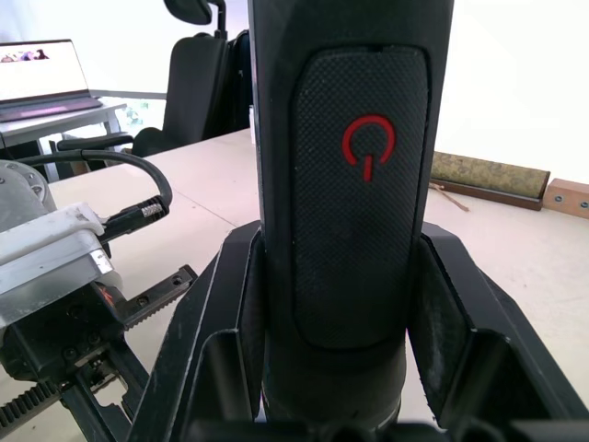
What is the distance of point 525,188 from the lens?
52.5 centimetres

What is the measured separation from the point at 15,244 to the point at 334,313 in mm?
101

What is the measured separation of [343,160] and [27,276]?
106 mm

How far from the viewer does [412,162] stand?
0.065 m

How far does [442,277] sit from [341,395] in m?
0.038

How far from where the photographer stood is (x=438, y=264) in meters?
0.069

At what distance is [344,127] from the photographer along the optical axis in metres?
0.061

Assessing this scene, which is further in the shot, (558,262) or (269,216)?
(558,262)

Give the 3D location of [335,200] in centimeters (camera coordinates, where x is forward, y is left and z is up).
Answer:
(6.5, -0.8, 0.3)

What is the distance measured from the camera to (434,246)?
0.074 m

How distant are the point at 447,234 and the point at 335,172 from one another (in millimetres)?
33

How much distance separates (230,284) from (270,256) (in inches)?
0.47

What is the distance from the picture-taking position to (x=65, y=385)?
0.491 feet

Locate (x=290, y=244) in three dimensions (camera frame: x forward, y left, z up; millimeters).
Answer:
(70, 0, -5)

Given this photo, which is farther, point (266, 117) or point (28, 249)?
point (28, 249)

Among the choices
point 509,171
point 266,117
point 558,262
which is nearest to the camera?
point 266,117

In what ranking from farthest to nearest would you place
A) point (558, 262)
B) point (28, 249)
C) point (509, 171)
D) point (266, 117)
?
1. point (509, 171)
2. point (558, 262)
3. point (28, 249)
4. point (266, 117)

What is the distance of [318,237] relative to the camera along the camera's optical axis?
0.223ft

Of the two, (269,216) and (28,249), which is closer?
(269,216)

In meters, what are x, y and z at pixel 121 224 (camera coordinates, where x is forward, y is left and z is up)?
(0.168, 0.079, -0.003)

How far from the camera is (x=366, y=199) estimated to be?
0.214 ft

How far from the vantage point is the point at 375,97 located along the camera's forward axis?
0.195 ft
